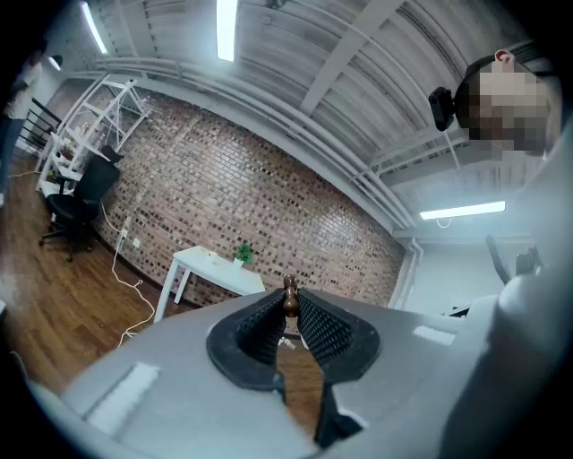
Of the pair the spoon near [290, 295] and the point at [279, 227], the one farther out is the point at [279, 227].
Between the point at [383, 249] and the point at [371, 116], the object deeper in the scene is the point at [383, 249].
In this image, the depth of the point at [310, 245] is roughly 1.83 meters.
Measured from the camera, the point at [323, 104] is 1.40 meters away.
